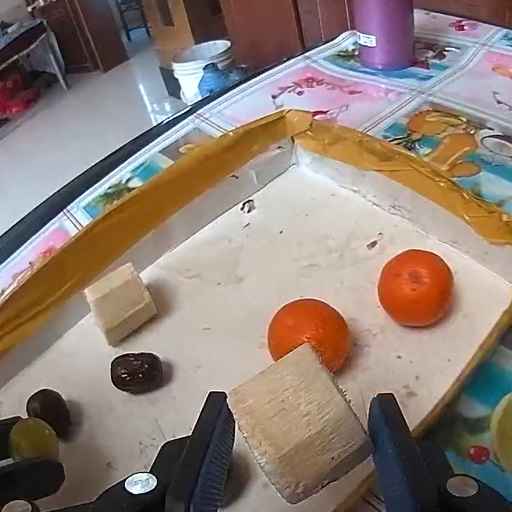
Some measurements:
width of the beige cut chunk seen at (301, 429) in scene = 2.8 centimeters
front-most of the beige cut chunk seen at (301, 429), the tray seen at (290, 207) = the beige cut chunk
